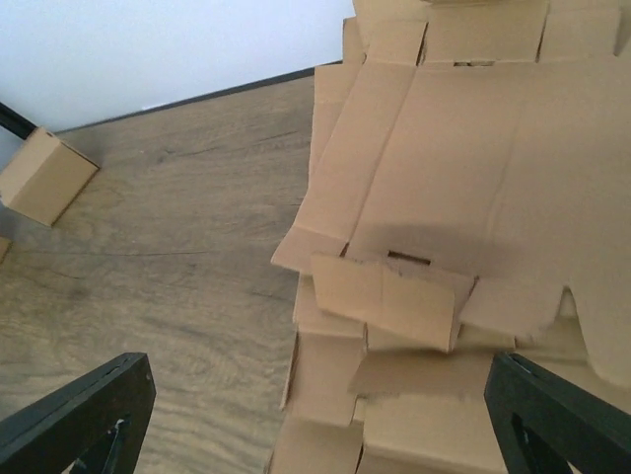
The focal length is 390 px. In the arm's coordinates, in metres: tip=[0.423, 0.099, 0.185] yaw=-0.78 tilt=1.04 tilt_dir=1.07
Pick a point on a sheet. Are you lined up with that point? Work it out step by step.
Sheet: pixel (444, 168)
Going straight down, the gripper lands at: (437, 429)
Offset right in the picture: about 0.033 m
Offset up in the picture: about 0.172 m
Picture right, in the arm's axes = (cos(yaw), sin(yaw)) = (cos(-0.78), sin(-0.78)) = (0.711, -0.703)
Picture up, in the arm's axes = (-sin(yaw), cos(yaw)) = (0.703, 0.711)
Move = offset right * picture right + offset up * picture up = 0.033 * (0.711, -0.703) + 0.172 * (0.703, 0.711) = (0.144, 0.099) m
Target = tip + move = (0.423, 0.099) + (0.144, 0.099) = (0.567, 0.198) m
Distance to move = sqrt(0.144^2 + 0.099^2) = 0.175 m
Lined up (within 0.02 m)? 0.175 >= 0.02, so no
